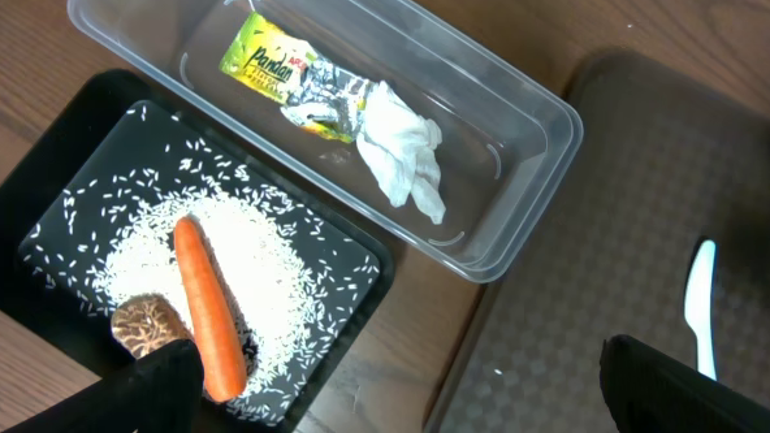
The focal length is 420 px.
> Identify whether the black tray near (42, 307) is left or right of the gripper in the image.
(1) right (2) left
2
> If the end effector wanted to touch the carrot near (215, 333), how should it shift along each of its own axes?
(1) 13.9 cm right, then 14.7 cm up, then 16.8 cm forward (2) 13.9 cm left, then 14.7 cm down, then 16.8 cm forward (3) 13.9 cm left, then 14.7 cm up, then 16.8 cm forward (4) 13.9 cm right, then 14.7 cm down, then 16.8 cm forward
2
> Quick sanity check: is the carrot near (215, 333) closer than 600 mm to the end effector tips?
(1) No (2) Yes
2
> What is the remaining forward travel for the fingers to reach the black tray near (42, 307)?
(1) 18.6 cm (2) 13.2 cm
1
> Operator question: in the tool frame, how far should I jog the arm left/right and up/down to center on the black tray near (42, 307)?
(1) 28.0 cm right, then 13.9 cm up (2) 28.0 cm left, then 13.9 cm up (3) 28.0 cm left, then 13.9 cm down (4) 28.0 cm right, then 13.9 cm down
3
